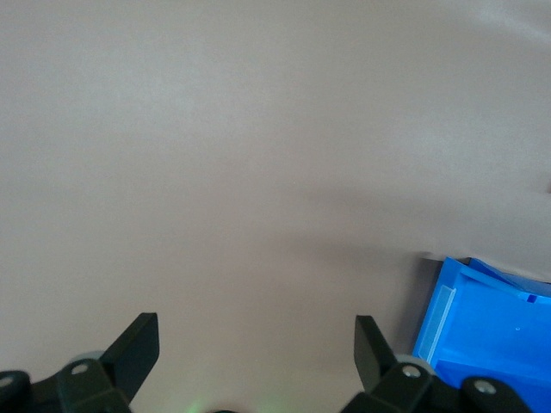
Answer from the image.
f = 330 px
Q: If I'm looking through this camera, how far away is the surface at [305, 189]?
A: 60.5 cm
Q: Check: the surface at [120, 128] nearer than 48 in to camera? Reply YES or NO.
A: YES
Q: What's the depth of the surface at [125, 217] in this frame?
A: 61.3 cm
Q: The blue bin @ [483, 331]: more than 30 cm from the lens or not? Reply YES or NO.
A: YES
